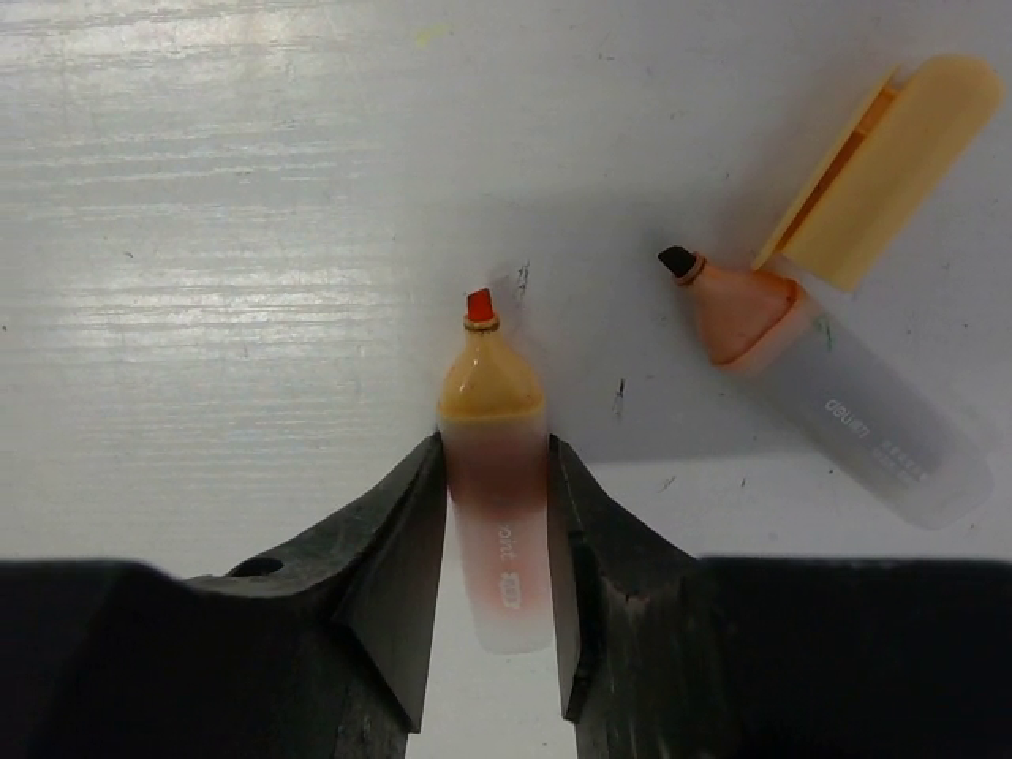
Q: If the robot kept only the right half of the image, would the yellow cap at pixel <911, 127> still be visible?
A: Yes
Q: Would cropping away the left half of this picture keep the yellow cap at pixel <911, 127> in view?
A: Yes
